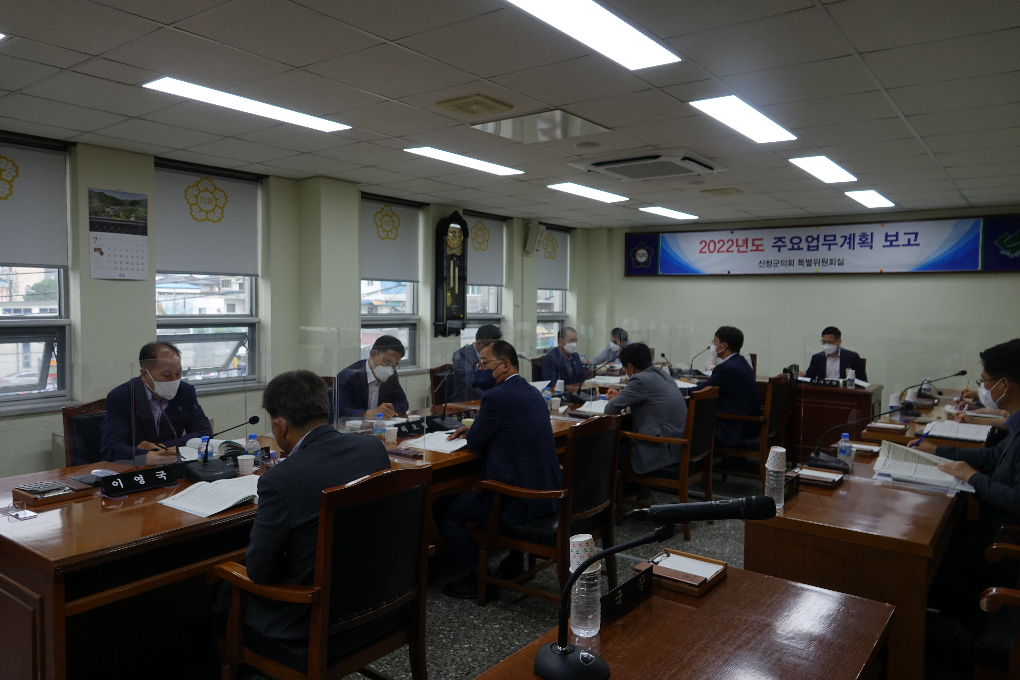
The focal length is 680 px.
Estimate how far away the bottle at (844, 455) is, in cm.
276.6
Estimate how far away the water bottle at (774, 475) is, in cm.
227.4
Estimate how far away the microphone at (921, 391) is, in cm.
433.8
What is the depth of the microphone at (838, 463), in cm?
287.2
